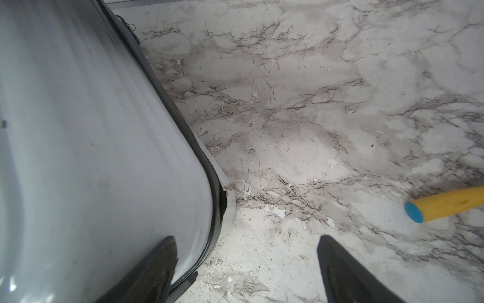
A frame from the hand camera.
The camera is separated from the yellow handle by 206 mm.
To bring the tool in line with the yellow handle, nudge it right.
